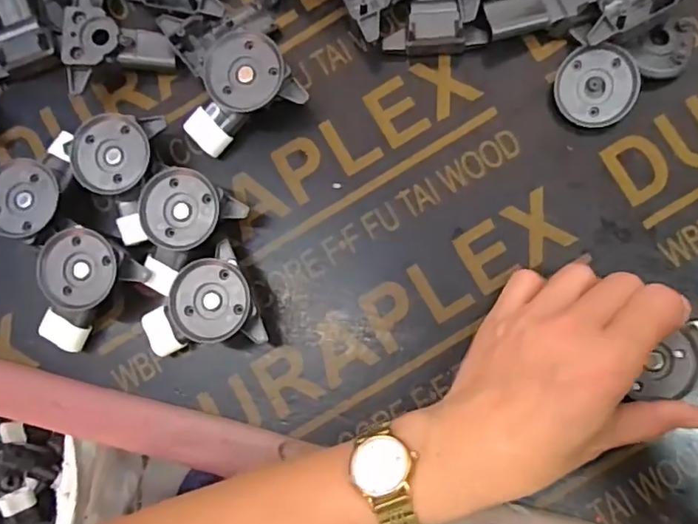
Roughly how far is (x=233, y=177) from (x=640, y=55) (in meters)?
0.237

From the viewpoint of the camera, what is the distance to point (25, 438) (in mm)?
523

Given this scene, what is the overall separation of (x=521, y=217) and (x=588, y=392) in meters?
0.118

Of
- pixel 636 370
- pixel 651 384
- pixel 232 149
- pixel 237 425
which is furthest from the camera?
pixel 232 149

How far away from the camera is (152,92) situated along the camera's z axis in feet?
1.159

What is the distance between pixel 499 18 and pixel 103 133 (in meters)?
0.227

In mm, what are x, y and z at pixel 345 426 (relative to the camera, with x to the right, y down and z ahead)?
(-2, 92, 299)

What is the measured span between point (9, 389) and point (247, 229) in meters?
0.164

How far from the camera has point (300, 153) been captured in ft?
1.098

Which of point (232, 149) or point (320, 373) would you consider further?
point (232, 149)

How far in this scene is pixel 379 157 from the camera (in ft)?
1.069

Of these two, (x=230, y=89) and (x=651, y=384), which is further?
(x=230, y=89)

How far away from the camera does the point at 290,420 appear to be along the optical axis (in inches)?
11.97

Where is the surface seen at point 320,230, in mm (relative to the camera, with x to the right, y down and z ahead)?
(-15, -16, 321)

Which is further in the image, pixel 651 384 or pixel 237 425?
pixel 237 425

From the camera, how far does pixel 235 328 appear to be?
29.0cm

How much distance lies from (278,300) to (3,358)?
0.164m

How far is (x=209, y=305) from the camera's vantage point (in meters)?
0.295

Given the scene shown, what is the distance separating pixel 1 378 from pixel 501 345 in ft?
0.924

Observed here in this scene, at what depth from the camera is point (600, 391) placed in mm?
220

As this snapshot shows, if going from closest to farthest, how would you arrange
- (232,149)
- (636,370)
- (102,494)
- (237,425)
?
(636,370) → (237,425) → (232,149) → (102,494)

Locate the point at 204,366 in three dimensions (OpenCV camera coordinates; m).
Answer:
(-0.081, 0.060, 0.316)

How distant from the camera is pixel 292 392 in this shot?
0.307 m
